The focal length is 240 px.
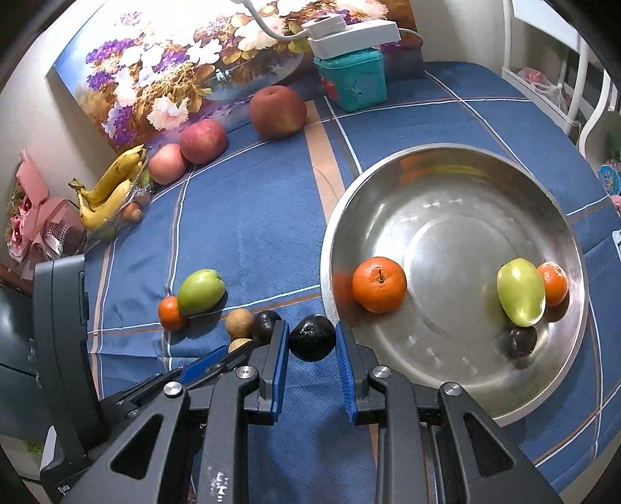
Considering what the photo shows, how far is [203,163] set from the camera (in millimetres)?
324

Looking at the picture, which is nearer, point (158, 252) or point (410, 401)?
point (410, 401)

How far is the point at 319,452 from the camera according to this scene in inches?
5.61

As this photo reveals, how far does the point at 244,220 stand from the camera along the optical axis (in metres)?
0.24

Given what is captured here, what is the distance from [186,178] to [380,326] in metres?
0.35

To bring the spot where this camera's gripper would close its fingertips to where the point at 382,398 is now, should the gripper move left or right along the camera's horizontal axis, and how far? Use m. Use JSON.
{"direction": "right", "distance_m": 0.024}

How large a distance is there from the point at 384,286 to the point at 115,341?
36.4 centimetres

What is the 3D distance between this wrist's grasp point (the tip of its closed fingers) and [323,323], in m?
0.01

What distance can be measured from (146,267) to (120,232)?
0.16 metres

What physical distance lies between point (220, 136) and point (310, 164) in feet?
0.56

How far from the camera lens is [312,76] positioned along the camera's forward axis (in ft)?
0.94

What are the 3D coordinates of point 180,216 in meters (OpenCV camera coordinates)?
(-0.178, -0.070, 0.291)

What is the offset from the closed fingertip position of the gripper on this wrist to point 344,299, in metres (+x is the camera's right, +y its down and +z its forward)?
(0.023, -0.013, 0.033)

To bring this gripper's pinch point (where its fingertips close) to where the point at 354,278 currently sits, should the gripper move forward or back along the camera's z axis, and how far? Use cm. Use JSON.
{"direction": "forward", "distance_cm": 3.6}

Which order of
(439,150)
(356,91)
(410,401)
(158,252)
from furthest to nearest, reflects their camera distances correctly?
1. (158,252)
2. (356,91)
3. (439,150)
4. (410,401)

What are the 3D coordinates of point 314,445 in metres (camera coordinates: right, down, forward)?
(0.004, 0.139, 0.146)

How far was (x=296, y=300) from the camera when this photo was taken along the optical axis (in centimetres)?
19.7

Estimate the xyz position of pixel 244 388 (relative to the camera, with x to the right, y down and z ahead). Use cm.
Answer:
(-2.2, 4.2, 7.1)

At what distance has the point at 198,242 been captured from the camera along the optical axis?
25.9 centimetres

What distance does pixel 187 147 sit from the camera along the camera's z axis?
29.4 centimetres

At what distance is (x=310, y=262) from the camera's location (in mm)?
206

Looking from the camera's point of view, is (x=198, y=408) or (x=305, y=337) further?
(x=305, y=337)

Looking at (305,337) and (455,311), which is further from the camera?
(455,311)

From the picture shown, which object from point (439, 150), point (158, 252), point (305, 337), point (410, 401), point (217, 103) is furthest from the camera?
point (217, 103)

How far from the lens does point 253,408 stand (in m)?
0.07

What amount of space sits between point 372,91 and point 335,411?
1.186 feet
